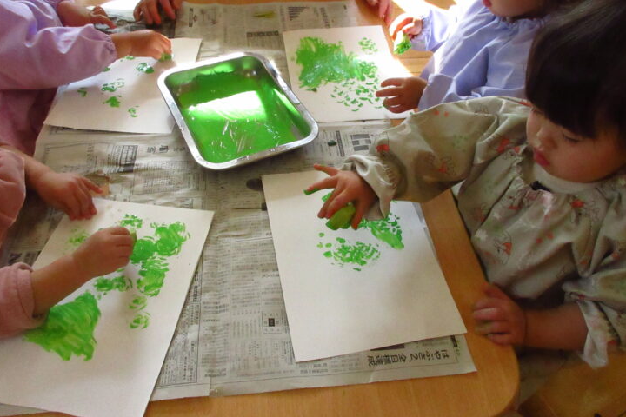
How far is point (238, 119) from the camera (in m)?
0.911
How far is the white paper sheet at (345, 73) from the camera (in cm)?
100.6
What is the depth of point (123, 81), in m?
0.915
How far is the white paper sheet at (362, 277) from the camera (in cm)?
65.4
